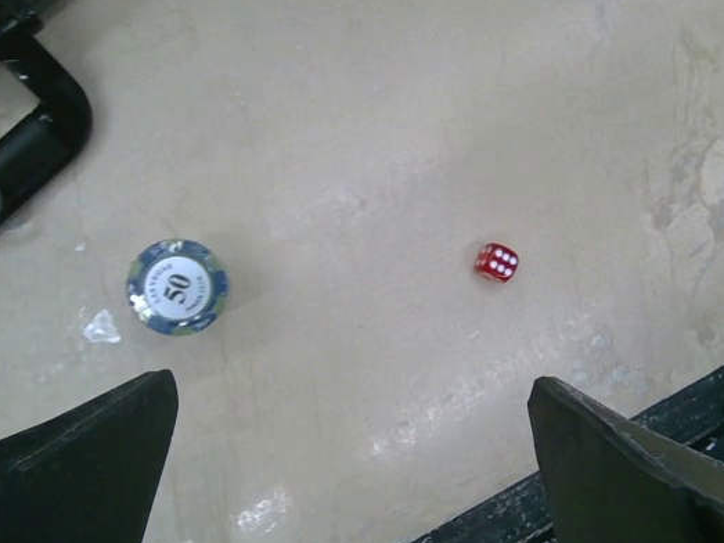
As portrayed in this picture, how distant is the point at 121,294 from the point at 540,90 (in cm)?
25.9

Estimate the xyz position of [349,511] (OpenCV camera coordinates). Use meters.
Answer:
(-0.007, 0.133, 0.327)

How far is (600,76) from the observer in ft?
1.170

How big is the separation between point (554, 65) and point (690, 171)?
0.363 feet

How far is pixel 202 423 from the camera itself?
31.2cm

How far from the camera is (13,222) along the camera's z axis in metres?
0.296

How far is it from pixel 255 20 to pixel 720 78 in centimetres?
29.0

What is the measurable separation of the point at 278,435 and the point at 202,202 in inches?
5.09

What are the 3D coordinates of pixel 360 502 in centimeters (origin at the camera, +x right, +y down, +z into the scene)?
(-0.1, 12.8, 32.8)

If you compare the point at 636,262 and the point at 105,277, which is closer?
the point at 105,277

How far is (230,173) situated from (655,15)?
0.276m

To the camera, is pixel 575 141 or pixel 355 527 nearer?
pixel 355 527

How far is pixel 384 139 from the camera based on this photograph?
332 mm

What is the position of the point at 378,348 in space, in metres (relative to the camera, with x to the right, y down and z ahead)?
(0.010, 0.043, 0.330)

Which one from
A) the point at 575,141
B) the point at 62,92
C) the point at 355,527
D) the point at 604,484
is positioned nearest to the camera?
the point at 604,484

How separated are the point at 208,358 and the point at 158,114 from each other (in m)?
0.128

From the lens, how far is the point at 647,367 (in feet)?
1.188

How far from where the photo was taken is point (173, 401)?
0.148 meters

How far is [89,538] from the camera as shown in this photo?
103mm

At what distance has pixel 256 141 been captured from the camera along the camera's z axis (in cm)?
31.8

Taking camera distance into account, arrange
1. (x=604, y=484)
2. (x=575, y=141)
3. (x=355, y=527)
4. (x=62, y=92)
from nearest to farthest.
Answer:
(x=604, y=484)
(x=62, y=92)
(x=355, y=527)
(x=575, y=141)

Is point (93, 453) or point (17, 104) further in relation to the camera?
point (17, 104)

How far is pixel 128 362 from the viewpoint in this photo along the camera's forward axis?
0.306m
